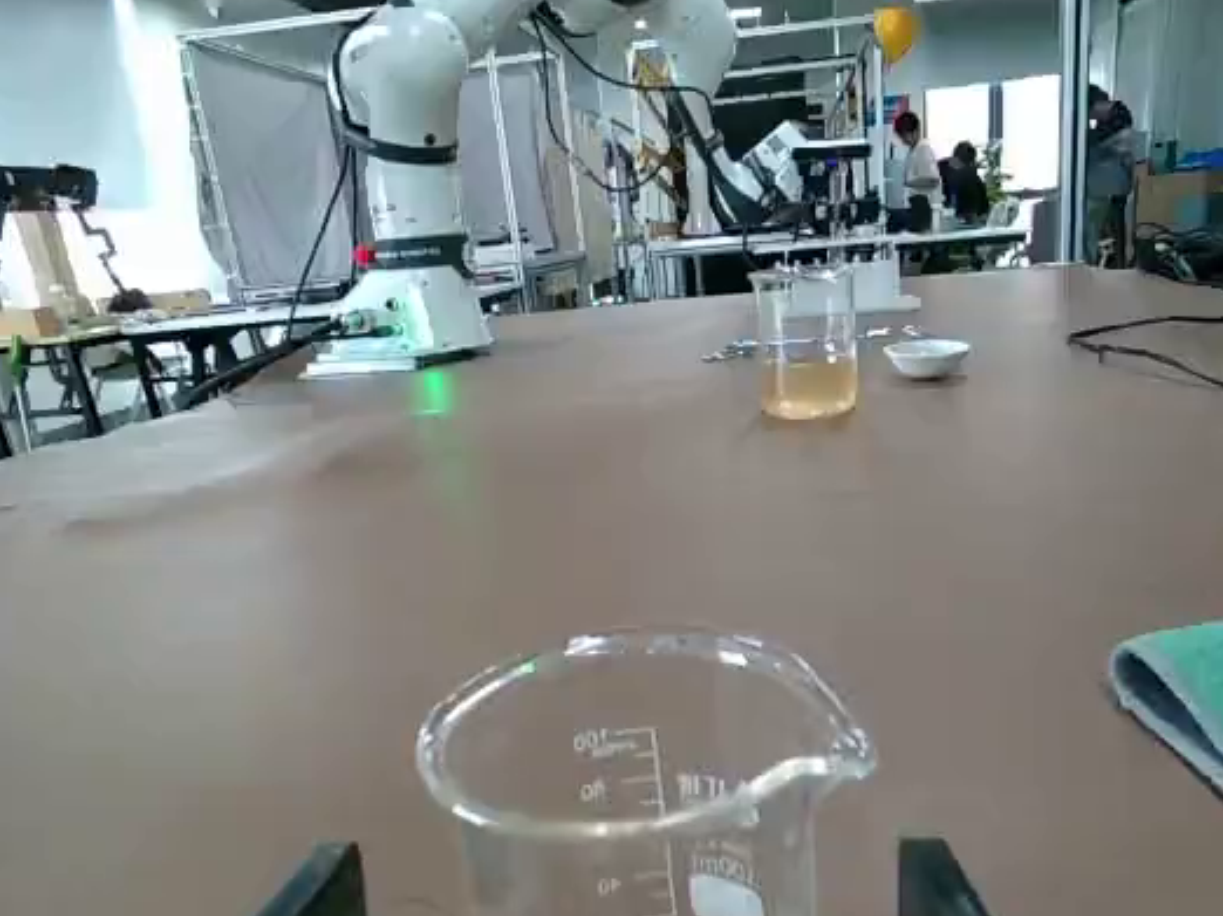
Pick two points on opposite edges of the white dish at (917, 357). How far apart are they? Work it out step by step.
Real size ≈ 5.6 cm
Opposite edges: (891, 359), (964, 359)
Size in pixels = 964 - 891 = 73 px
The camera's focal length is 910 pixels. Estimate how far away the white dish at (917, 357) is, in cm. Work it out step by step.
Depth = focal length × real size / size in pixels = 910 × 5.6 / 73 = 69.8 cm
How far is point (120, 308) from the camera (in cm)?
327.0
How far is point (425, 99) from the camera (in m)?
1.021
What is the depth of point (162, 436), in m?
0.809
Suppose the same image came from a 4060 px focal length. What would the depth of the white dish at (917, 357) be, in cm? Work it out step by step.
Depth = focal length × real size / size in pixels = 4060 × 5.6 / 73 = 311.5 cm
